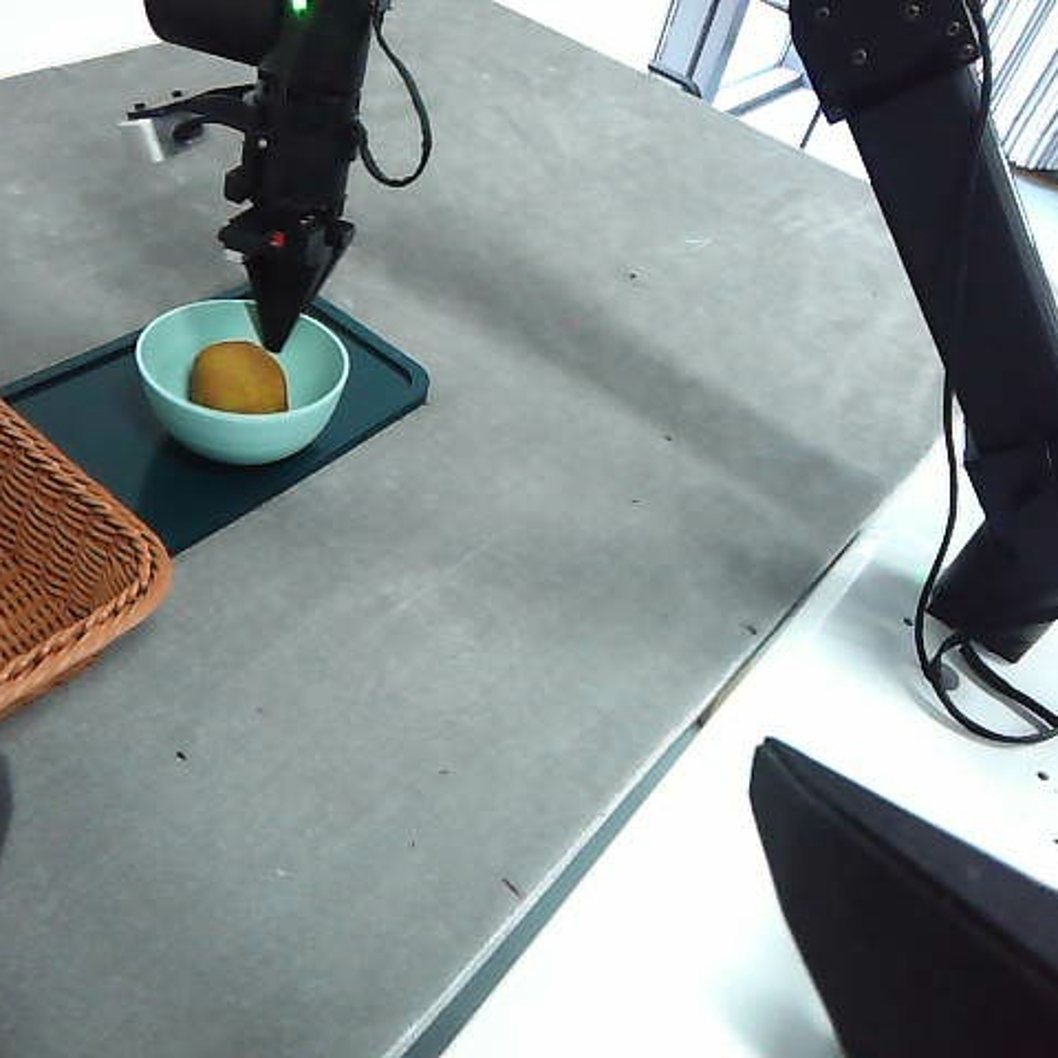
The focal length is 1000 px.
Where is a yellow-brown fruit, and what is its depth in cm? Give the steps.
Pixel: (236, 375)
Edge pixels: (190, 376), (285, 376)
Apparent size = 285 - 190 = 95 px
Actual size ~ 5.5 cm
Depth = focal length * actual size / apparent size = 1000 * 5.5 / 95 = 57.9 cm
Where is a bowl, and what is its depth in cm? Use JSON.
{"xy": [177, 362], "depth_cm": 60.0}
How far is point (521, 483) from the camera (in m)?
0.621
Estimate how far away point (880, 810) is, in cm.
10.1
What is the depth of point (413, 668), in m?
0.510
